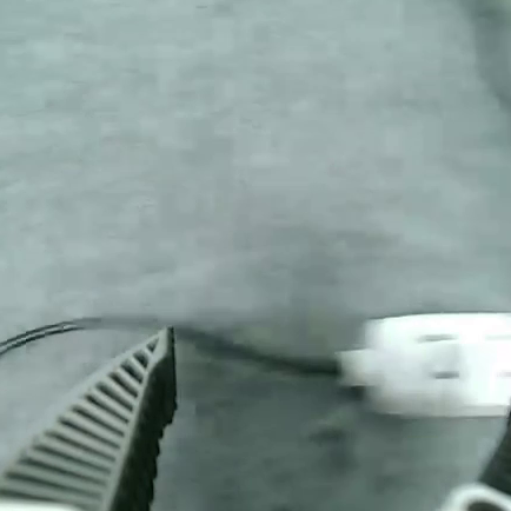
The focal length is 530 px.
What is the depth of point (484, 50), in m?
0.266
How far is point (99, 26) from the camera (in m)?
0.247
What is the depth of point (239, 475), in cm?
15.8
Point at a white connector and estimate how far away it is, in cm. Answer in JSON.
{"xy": [423, 364], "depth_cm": 16.3}
